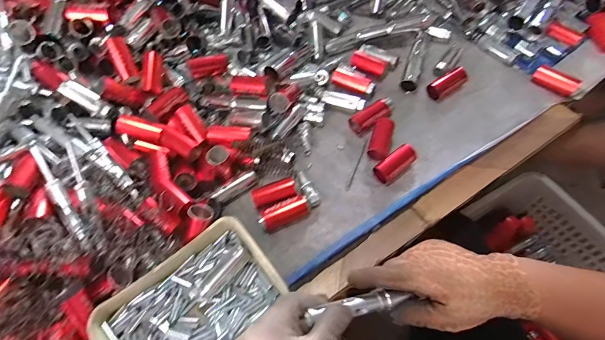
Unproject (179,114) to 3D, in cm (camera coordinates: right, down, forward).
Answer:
(-18.5, -8.4, 51.5)

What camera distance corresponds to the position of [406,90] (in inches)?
22.33

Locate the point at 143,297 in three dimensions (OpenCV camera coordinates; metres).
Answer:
(-0.195, 0.157, 0.420)

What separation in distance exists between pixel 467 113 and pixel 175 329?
1.700 feet

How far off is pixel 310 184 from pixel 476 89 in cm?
32.7

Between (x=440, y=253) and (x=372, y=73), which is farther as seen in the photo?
(x=372, y=73)

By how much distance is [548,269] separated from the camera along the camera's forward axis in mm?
338

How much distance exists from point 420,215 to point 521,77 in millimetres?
316

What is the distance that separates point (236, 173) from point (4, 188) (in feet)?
0.95

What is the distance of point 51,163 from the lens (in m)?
0.45

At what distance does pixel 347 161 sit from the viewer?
51.2 cm

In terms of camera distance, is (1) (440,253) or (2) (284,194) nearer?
(1) (440,253)

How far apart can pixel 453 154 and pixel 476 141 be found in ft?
0.14

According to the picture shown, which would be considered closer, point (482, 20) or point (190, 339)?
point (190, 339)

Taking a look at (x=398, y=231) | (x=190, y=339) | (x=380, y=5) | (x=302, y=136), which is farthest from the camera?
(x=380, y=5)

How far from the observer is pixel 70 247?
418 millimetres

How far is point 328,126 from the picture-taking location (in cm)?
55.1

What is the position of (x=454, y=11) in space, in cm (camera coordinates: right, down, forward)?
(27.7, -28.7, 62.1)

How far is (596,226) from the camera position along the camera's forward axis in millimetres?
713

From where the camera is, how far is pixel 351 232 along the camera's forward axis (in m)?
0.45

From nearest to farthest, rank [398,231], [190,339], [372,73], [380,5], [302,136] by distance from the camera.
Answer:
[190,339] < [398,231] < [302,136] < [372,73] < [380,5]

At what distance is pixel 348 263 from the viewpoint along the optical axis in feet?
1.45

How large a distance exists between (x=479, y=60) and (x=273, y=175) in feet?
1.33
